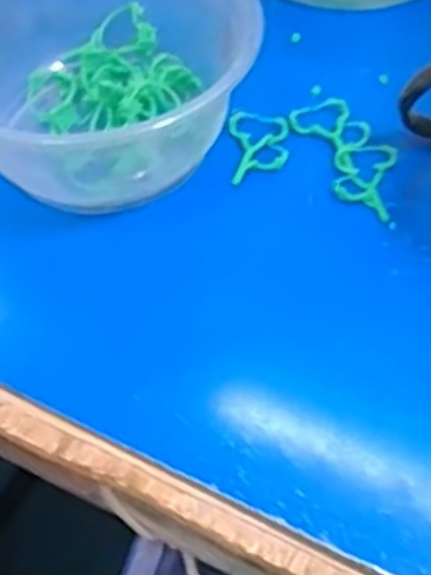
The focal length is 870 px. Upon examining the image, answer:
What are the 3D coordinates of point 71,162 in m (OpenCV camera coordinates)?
(-0.060, -0.052, 0.365)

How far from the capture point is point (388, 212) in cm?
35.3

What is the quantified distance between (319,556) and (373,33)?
26.9 centimetres

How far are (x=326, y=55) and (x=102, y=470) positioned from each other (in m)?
0.232

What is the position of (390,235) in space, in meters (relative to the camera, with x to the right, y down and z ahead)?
(0.070, -0.021, 0.348)

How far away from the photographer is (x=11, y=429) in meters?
0.307

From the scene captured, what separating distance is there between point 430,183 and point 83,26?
175 mm

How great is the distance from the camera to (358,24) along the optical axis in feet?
1.435

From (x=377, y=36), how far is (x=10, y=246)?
20.6 cm

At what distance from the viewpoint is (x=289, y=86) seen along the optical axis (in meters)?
0.404

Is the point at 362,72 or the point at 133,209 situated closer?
the point at 133,209

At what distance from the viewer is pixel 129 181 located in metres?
0.364

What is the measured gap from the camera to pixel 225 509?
284 mm

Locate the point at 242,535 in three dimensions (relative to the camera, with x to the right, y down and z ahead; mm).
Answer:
(9, 79, 279)

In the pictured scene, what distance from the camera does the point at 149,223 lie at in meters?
0.370

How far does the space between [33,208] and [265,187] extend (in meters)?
0.098

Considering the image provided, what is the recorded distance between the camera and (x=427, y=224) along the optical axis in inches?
13.79

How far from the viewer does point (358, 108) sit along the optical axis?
39.3cm

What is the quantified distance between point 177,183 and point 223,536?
0.152m
